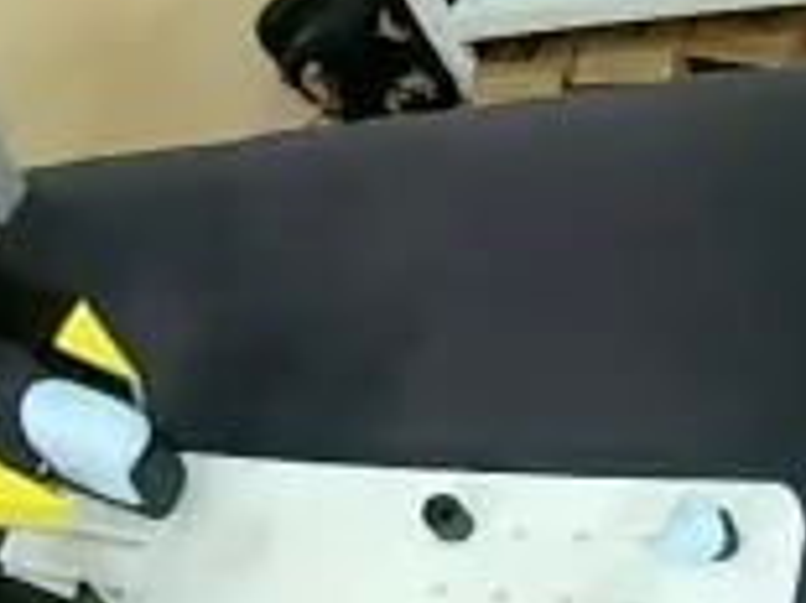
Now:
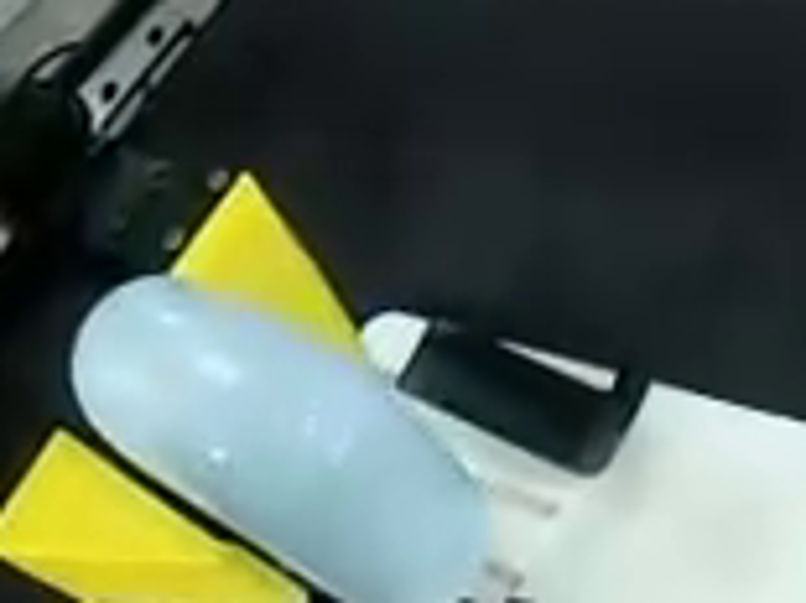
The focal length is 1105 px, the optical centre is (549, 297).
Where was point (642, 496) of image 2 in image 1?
[205, 526]
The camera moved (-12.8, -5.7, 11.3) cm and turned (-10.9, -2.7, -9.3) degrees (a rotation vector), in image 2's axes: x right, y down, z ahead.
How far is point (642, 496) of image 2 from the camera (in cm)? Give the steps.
Match in image 1: (205, 526)
Lens distortion: too large to triangulate
Estimated depth ≈ 25.8 cm
